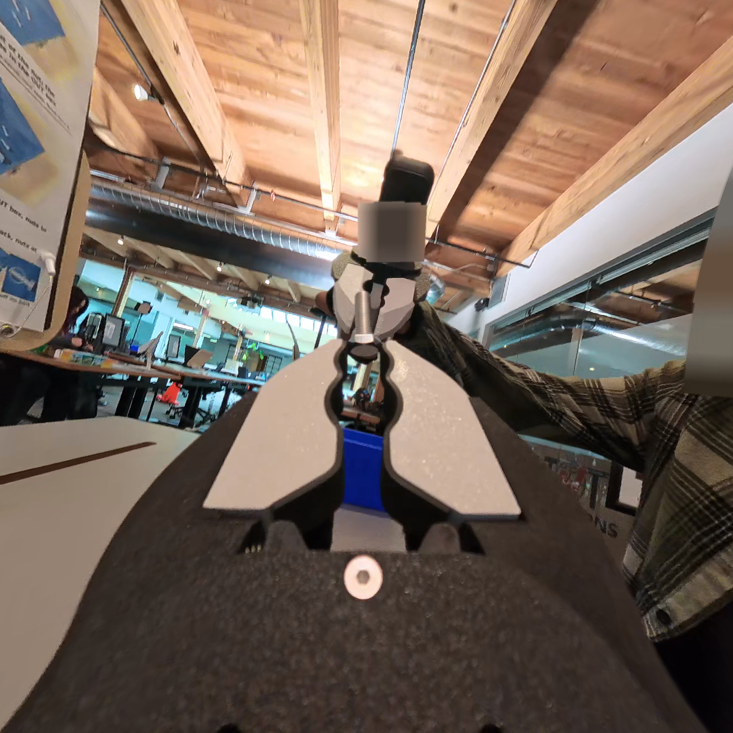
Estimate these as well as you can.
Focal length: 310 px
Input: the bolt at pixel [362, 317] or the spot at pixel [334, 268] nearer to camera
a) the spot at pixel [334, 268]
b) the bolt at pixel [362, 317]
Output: b) the bolt at pixel [362, 317]
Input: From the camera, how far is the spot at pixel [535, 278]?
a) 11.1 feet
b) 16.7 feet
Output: a) 11.1 feet
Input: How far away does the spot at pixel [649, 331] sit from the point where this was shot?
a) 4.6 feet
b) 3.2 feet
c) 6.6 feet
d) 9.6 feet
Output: d) 9.6 feet
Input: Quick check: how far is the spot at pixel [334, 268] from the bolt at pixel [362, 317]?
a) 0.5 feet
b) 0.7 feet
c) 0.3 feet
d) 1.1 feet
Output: a) 0.5 feet
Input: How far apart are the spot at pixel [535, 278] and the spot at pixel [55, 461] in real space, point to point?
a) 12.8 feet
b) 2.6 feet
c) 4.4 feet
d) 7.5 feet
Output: a) 12.8 feet
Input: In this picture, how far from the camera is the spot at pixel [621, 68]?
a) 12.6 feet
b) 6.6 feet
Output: b) 6.6 feet
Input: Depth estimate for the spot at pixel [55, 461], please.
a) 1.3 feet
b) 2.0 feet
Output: a) 1.3 feet
